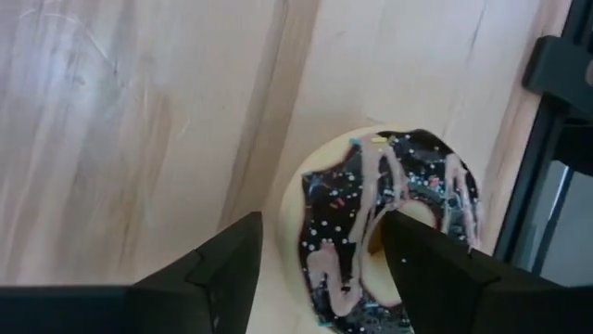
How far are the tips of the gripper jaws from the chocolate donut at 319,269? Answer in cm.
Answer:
Looks like 2.1 cm.
